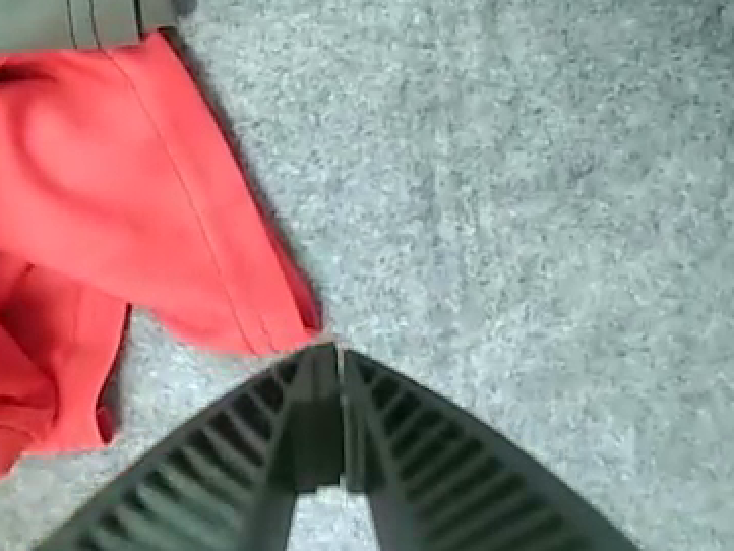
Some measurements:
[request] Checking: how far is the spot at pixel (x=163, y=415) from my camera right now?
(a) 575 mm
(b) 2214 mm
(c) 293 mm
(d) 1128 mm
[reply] (c)
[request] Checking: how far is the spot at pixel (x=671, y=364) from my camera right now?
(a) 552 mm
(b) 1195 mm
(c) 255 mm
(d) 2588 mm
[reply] (c)
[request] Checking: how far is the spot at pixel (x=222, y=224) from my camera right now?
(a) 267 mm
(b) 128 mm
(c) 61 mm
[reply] (a)
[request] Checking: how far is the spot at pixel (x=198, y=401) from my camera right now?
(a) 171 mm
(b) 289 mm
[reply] (b)
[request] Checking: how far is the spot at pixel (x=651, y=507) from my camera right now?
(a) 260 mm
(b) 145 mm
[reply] (a)
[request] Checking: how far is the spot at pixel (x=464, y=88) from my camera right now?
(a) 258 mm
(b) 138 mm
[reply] (a)
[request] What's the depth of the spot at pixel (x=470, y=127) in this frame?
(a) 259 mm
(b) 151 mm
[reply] (a)
